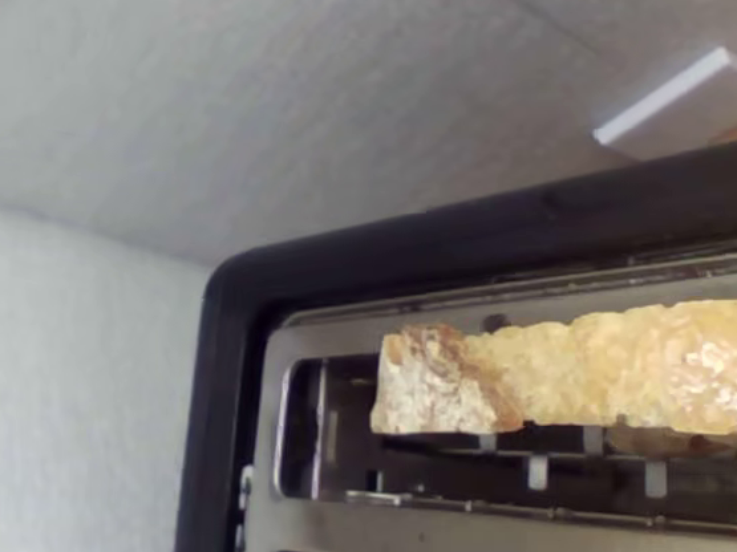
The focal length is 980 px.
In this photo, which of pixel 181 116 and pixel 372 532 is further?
pixel 181 116

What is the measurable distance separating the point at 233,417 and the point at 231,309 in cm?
4.7

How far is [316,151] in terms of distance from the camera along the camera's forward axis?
20.12 inches

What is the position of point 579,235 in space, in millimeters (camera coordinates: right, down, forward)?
(60, -11, 299)

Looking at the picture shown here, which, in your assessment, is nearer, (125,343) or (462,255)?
(462,255)

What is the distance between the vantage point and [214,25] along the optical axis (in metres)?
0.430

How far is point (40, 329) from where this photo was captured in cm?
47.2

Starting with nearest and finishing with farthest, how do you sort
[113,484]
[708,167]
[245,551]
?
[708,167]
[245,551]
[113,484]

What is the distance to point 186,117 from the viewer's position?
0.471 meters

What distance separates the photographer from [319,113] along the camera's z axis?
488mm

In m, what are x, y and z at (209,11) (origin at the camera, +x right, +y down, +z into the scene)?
(-0.067, -0.111, 0.424)

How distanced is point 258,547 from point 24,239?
0.751ft

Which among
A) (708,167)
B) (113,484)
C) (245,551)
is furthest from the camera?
(113,484)

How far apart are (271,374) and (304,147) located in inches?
6.54

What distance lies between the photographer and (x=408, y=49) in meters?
0.466

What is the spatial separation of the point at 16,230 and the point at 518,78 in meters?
0.258

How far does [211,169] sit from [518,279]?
23.2cm

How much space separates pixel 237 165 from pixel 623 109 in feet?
0.638

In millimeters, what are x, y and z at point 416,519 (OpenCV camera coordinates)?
(16, 78, 317)

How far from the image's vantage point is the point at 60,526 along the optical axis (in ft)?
1.384

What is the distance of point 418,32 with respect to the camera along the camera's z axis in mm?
458

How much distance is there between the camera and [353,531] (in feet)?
1.088

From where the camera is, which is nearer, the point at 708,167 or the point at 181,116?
the point at 708,167
